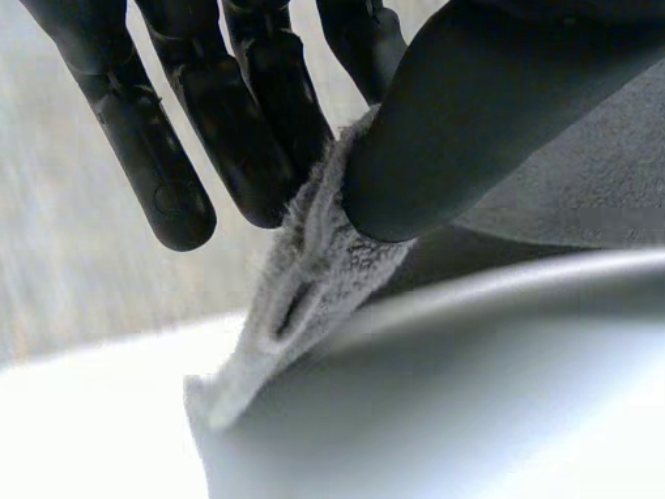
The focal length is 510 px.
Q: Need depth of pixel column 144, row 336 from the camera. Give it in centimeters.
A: 57.6 cm
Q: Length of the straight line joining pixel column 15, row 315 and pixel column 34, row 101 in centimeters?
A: 22.6 cm
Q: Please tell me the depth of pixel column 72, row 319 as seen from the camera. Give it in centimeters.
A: 55.6 cm
